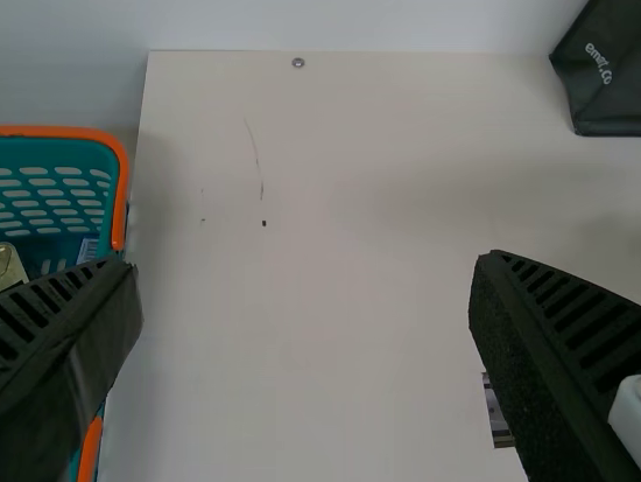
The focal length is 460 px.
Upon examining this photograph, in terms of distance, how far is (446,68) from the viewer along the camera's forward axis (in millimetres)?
536

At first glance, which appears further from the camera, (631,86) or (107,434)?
(631,86)

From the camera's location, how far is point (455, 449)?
1.215 feet

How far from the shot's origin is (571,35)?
51.4cm

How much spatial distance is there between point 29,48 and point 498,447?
0.61m

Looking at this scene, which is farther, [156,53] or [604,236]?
[156,53]

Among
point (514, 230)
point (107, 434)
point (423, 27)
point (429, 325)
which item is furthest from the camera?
point (423, 27)

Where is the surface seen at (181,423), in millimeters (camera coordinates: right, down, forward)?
(-110, 143, 366)

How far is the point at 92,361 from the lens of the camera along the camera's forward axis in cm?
9.1

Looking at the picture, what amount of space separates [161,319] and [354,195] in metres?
0.21

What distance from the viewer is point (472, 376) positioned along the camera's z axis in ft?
1.29

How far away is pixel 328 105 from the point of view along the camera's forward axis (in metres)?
0.50

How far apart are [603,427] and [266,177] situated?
1.364ft

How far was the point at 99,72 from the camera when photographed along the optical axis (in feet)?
1.76

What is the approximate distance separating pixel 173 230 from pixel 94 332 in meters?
0.35

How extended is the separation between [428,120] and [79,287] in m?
0.46

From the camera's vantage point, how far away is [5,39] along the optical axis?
485mm

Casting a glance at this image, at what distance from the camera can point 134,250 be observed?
16.58 inches

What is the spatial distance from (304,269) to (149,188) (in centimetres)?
17.2

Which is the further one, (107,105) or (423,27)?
(107,105)

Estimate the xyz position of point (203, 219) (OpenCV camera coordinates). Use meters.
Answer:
(-0.111, -0.020, 0.437)

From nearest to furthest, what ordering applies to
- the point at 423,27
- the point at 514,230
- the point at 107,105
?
1. the point at 514,230
2. the point at 423,27
3. the point at 107,105

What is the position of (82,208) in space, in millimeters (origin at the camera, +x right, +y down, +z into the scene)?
(-264, -37, 511)
